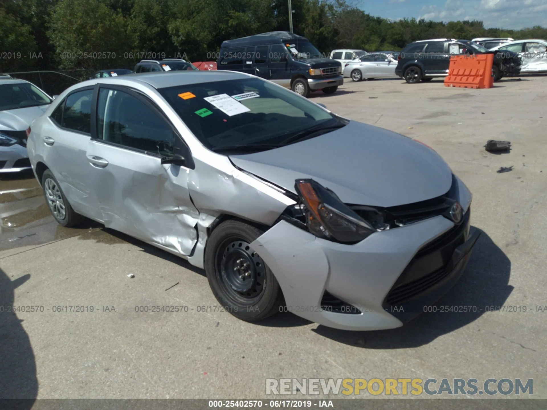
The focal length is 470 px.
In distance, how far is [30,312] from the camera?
3885 mm

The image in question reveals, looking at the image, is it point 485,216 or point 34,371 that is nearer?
point 34,371

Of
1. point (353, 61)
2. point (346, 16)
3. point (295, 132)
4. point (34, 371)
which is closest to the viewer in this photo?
point (34, 371)

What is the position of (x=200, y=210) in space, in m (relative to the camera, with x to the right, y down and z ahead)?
(-0.56, 0.04, 3.57)

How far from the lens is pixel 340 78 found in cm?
1820

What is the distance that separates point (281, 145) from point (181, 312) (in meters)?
1.52

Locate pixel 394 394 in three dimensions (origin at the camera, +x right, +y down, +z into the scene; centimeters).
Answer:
(70, 109, 271)

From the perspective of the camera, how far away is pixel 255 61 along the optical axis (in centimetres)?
1833

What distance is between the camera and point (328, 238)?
2842 mm

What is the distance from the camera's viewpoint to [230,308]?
3.46 metres

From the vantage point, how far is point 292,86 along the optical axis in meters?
17.8

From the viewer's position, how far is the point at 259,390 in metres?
2.82

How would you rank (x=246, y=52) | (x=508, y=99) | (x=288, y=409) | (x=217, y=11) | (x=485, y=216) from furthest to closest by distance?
(x=217, y=11) > (x=246, y=52) > (x=508, y=99) > (x=485, y=216) > (x=288, y=409)

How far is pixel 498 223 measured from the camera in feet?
15.9

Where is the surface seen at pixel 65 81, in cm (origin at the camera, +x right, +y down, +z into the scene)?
(-986, -585, 2227)

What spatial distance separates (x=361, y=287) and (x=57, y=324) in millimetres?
2409

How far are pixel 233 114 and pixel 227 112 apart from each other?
0.17 feet

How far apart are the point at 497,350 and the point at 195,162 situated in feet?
7.95

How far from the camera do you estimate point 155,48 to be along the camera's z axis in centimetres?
3584

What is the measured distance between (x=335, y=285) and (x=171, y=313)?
1481mm

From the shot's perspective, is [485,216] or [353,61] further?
[353,61]

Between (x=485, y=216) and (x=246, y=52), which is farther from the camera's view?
(x=246, y=52)

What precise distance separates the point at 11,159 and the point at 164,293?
5.51 metres
